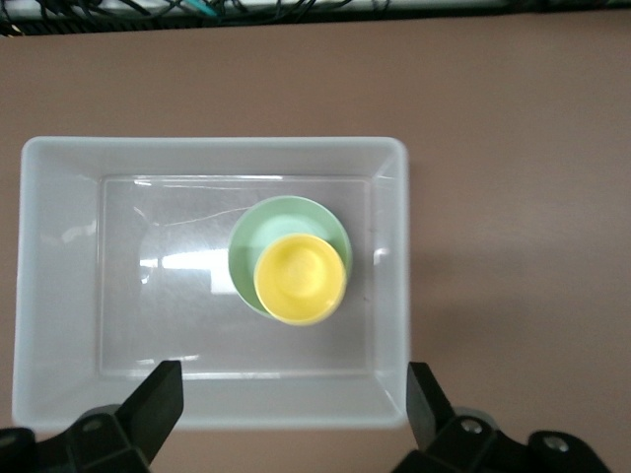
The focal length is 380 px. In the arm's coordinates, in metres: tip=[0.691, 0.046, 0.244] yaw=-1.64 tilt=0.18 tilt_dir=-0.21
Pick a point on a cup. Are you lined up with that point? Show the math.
Cup: pixel (300, 280)
Spot straight below the gripper: (304, 319)
Error right in the image ≈ -0.002 m
Error up in the image ≈ 0.043 m
Image right, in the arm's axes = (cos(yaw), sin(yaw)) = (cos(-1.64), sin(-1.64)) = (-0.069, -0.998)
Image up, in the arm's axes = (-sin(yaw), cos(yaw)) = (0.998, -0.069)
Move = error right * image right + error up * image up = -0.002 * (-0.069, -0.998) + 0.043 * (0.998, -0.069) = (0.043, -0.001) m
New position = tip + move = (0.691, 0.046) + (0.043, -0.001) = (0.734, 0.045) m
Distance to move = sqrt(0.043^2 + (-0.001)^2) = 0.043 m
Lined up (within 0.02 m)? 0.043 >= 0.02, so no
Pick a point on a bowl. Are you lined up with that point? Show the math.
Bowl: pixel (265, 231)
Spot straight below the gripper: (304, 319)
Error right in the image ≈ -0.040 m
Error up in the image ≈ 0.095 m
Image right, in the arm's axes = (cos(yaw), sin(yaw)) = (cos(-1.64), sin(-1.64)) = (-0.069, -0.998)
Image up, in the arm's axes = (-sin(yaw), cos(yaw)) = (0.998, -0.069)
Move = error right * image right + error up * image up = -0.040 * (-0.069, -0.998) + 0.095 * (0.998, -0.069) = (0.098, 0.033) m
New position = tip + move = (0.691, 0.046) + (0.098, 0.033) = (0.789, 0.079) m
Distance to move = sqrt(0.098^2 + 0.033^2) = 0.103 m
Lined up (within 0.02 m)? 0.103 >= 0.02, so no
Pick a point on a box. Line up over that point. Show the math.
Box: pixel (59, 296)
Spot straight below the gripper: (304, 319)
Error right in the image ≈ -0.225 m
Error up in the image ≈ 0.033 m
Image right, in the arm's axes = (cos(yaw), sin(yaw)) = (cos(-1.64), sin(-1.64)) = (-0.069, -0.998)
Image up, in the arm's axes = (-sin(yaw), cos(yaw)) = (0.998, -0.069)
Move = error right * image right + error up * image up = -0.225 * (-0.069, -0.998) + 0.033 * (0.998, -0.069) = (0.048, 0.222) m
New position = tip + move = (0.691, 0.046) + (0.048, 0.222) = (0.739, 0.268) m
Distance to move = sqrt(0.048^2 + 0.222^2) = 0.227 m
Already lined up (within 0.02 m)? 0.227 >= 0.02, so no
